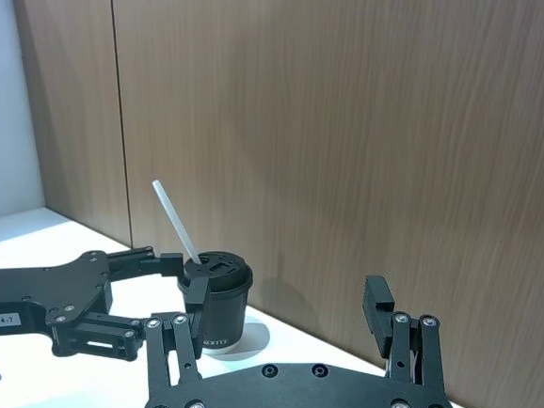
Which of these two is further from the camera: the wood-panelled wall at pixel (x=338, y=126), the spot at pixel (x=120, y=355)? The wood-panelled wall at pixel (x=338, y=126)
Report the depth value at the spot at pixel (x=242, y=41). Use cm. ~44 cm
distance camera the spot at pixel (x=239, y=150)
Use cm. ~48 cm
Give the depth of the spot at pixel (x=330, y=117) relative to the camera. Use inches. ~16 in
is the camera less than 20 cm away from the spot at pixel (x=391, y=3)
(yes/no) No
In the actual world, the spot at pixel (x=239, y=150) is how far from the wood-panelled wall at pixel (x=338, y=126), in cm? ~14 cm
